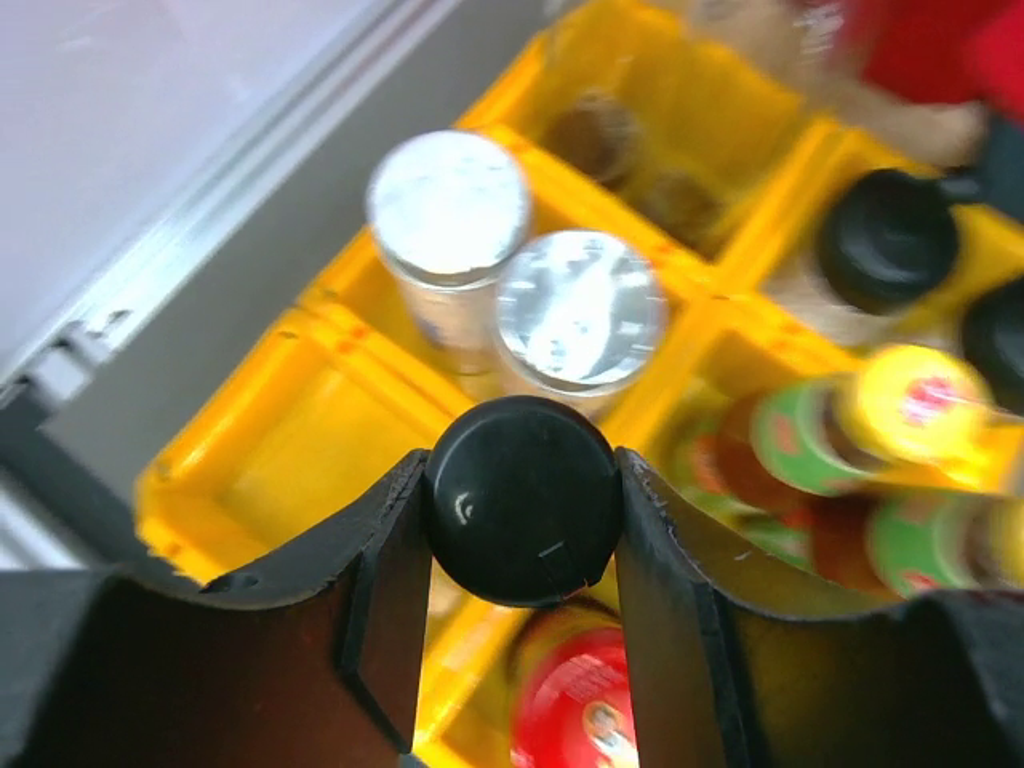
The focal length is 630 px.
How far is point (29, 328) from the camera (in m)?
0.401
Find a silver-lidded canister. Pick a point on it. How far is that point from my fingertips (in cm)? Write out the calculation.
Where the fingertips would meet: pixel (524, 465), depth: about 14.9 cm
Silver-lidded canister: pixel (445, 196), depth: about 22.1 cm
Forward = object depth - fingertip depth = 22.1 - 14.9 = 7.2 cm
Right of the fingertips: about -2.7 cm
Down from the fingertips: about -8.6 cm
Total distance = sqrt(forward^2 + right^2 + down^2) = sqrt(7.2^2 + (-2.7)^2 + (-8.6)^2) = 11.5 cm
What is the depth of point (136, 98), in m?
0.371
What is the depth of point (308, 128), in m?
0.417
